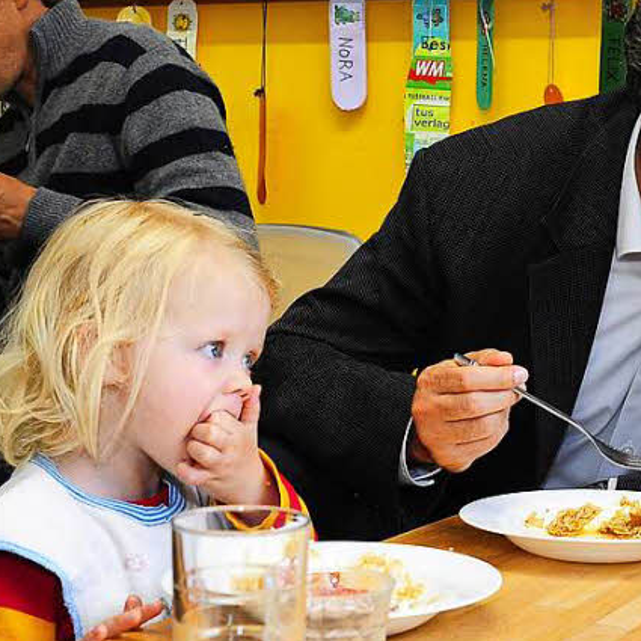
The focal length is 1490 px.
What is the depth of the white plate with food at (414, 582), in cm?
129.3
